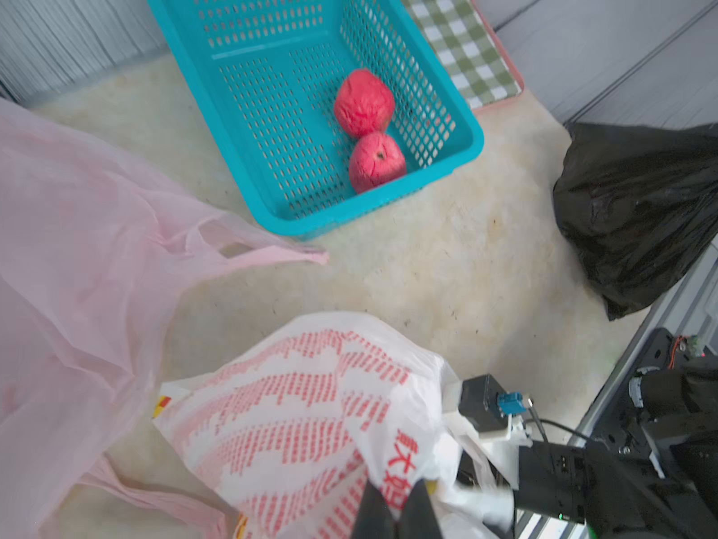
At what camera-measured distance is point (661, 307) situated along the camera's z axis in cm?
41.7

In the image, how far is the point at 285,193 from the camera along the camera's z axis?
0.38 metres

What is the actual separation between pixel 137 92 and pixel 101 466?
0.39 meters

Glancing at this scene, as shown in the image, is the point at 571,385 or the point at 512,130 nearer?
the point at 571,385

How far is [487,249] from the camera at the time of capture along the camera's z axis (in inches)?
16.07

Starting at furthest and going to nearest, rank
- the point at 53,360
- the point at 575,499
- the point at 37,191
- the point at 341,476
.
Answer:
1. the point at 37,191
2. the point at 53,360
3. the point at 575,499
4. the point at 341,476

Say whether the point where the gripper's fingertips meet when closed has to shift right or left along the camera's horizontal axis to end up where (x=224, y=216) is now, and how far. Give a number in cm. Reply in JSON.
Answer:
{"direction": "left", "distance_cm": 15.0}

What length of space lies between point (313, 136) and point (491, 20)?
16.42 inches

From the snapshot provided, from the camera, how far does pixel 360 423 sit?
0.09 meters

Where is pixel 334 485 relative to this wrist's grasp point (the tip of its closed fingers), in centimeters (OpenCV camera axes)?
(-1.5, 0.9, 0.0)

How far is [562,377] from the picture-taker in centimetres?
36.9

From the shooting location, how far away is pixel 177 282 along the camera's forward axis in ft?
1.07

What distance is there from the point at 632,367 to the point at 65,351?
65.7 cm

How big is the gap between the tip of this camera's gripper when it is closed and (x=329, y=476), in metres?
0.02

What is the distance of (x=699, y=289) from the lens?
1.430 ft

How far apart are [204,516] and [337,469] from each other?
0.888ft

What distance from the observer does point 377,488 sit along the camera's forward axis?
72 mm

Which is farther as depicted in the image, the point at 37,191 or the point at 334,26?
the point at 334,26

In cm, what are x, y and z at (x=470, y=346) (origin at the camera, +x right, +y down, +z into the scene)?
(14.0, 9.0, 36.3)

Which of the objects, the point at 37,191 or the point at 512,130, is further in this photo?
the point at 512,130

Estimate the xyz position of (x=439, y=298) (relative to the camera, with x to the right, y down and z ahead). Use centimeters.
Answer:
(10.3, 3.6, 37.6)

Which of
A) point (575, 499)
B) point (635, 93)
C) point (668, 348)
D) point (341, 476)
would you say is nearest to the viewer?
point (341, 476)

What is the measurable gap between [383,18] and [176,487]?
52.1 centimetres

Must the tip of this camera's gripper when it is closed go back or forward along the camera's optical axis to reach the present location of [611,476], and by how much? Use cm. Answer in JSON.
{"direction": "forward", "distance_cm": 10.5}

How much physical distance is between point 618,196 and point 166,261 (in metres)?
0.53

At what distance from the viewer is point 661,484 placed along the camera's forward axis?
0.19 meters

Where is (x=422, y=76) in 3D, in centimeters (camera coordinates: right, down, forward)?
(7.5, -21.0, 35.6)
